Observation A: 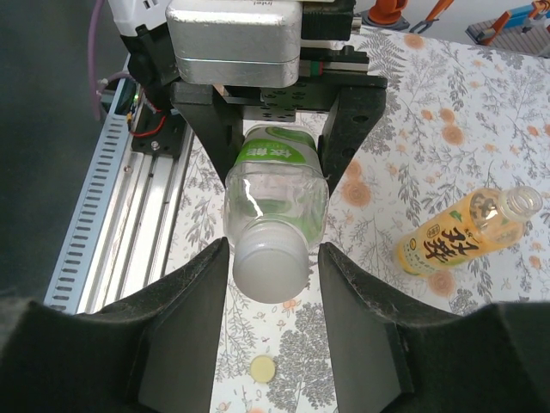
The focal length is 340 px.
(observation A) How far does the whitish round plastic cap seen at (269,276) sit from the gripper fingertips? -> Around 1.4 cm to the whitish round plastic cap seen at (269,276).
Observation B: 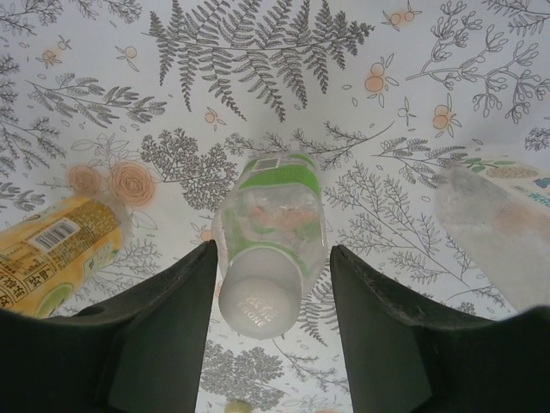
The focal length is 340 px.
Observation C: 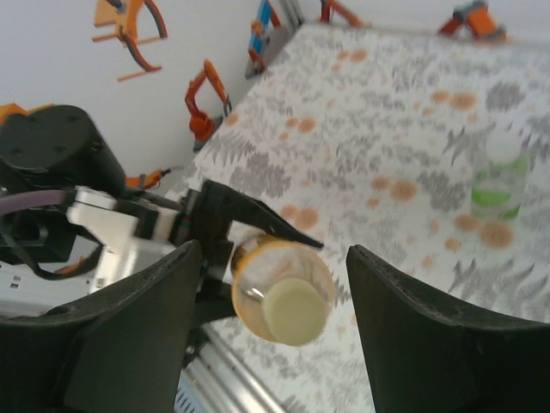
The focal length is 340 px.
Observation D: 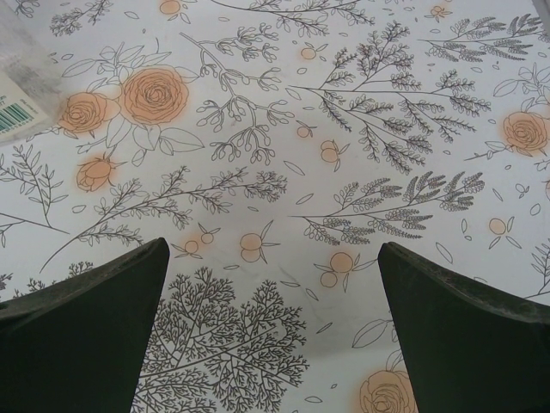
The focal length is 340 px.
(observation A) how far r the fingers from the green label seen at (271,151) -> 6.6 cm away.
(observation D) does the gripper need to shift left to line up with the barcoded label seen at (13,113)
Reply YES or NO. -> YES
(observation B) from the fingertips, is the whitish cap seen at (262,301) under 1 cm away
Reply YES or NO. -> NO
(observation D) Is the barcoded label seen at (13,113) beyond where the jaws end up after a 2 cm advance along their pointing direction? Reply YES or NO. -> YES
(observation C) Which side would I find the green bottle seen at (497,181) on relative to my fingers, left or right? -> Right for the green bottle seen at (497,181).
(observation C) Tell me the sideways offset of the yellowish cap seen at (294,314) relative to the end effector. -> 1.0 cm right to line up with the yellowish cap seen at (294,314).
